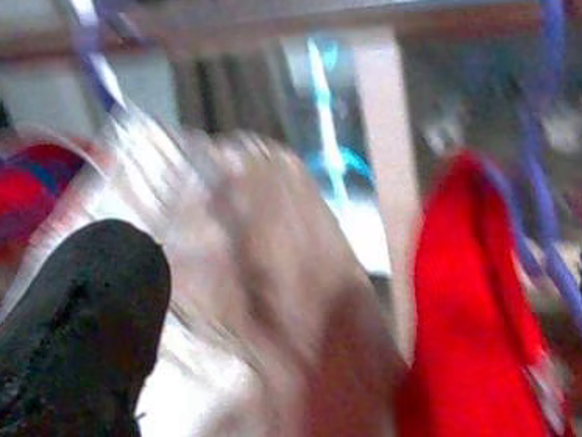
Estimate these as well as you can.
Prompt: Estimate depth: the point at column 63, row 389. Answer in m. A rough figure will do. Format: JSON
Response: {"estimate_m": 0.07}

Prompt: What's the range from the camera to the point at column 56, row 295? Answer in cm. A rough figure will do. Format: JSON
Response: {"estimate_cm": 7}

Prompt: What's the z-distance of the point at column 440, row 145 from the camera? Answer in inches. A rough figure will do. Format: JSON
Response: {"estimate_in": 33}

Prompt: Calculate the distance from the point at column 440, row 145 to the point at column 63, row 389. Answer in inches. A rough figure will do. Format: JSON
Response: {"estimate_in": 32}

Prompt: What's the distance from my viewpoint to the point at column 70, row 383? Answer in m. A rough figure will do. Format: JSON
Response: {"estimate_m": 0.07}

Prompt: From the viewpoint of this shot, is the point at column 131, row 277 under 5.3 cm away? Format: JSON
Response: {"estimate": false}

